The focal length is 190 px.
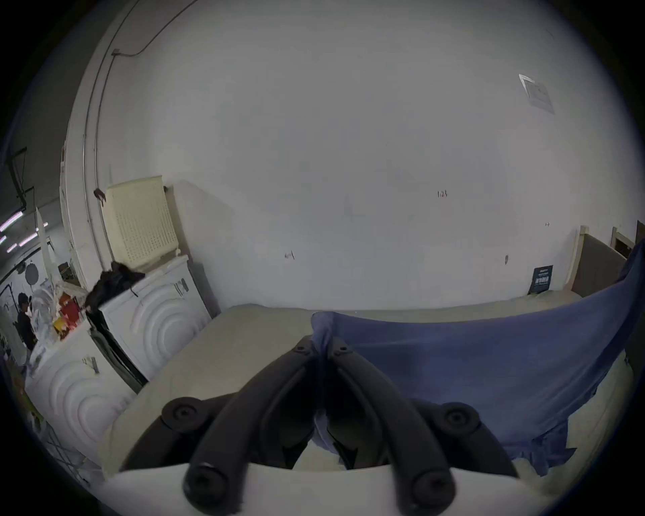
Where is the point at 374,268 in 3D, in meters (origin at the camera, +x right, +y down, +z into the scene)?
(0.206, 0.038, 0.747)

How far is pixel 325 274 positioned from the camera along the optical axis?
817mm

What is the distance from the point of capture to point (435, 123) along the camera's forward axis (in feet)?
1.578

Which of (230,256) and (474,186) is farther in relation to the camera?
(230,256)

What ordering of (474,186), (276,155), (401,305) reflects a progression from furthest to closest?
(401,305), (276,155), (474,186)

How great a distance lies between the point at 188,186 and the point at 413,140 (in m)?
1.098

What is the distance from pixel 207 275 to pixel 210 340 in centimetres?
47.1

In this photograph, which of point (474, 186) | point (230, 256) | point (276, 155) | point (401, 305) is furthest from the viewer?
point (230, 256)

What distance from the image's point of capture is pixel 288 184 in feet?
2.328

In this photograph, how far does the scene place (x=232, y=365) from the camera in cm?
57.6

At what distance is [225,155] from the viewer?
723mm

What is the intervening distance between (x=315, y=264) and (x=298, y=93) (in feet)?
2.357

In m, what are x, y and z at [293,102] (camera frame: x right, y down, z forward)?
(-0.113, -0.606, 0.570)

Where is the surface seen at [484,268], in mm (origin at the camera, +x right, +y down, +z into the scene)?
(678, 40, 612)

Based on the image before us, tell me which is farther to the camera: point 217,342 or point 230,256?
point 230,256

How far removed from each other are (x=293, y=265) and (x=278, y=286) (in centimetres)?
15.0

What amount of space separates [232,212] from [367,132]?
2.227ft

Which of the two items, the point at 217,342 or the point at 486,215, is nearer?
the point at 486,215

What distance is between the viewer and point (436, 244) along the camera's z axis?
0.644 metres

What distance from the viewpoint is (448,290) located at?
0.692 m

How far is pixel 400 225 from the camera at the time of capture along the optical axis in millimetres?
657

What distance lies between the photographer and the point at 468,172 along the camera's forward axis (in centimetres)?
51.2

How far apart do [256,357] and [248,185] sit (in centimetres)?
69.9
